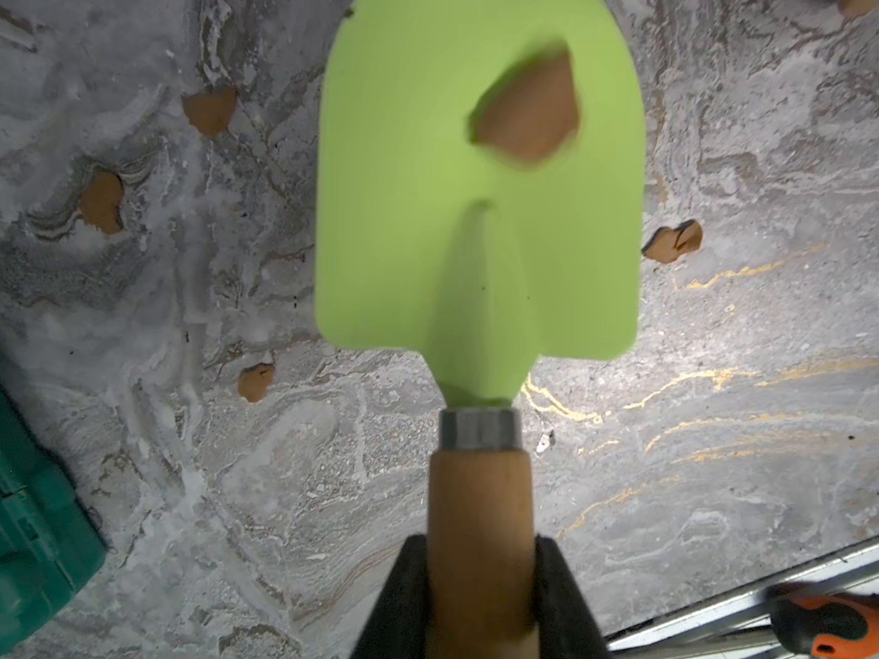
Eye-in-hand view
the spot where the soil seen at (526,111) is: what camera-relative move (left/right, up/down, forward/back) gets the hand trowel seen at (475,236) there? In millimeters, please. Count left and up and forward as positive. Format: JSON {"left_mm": -11, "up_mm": 25, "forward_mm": -1}
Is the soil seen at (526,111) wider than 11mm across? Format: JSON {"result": true}
